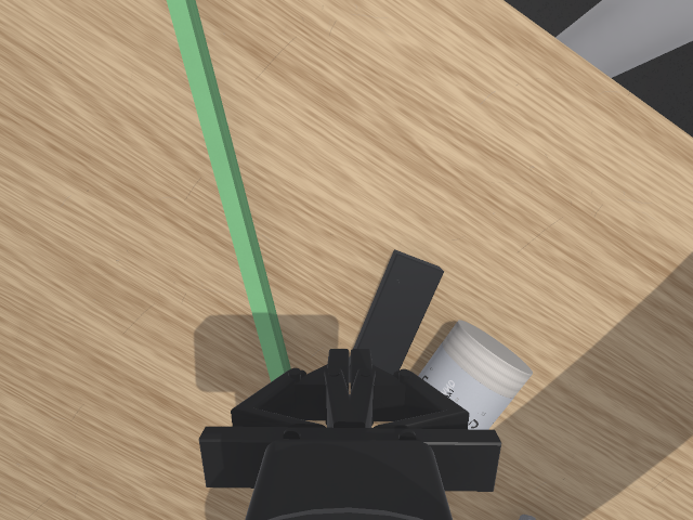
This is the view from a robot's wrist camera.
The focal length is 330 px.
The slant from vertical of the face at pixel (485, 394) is 87 deg.
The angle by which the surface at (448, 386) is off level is 45 deg.
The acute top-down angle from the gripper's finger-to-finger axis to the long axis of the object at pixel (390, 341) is 70 deg.
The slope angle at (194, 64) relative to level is 0 deg.
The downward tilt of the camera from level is 78 deg.
